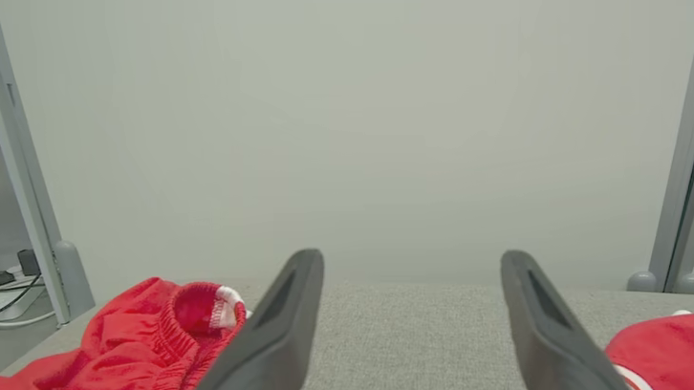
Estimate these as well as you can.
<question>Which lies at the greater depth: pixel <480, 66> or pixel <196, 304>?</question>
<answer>pixel <480, 66></answer>
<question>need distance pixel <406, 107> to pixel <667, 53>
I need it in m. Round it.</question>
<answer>0.34</answer>
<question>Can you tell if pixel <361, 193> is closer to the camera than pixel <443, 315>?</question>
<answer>no</answer>
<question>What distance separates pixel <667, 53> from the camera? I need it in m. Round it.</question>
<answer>0.54</answer>
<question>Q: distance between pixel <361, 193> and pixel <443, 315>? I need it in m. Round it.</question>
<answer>0.37</answer>
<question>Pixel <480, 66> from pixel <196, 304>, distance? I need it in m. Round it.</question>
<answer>0.45</answer>
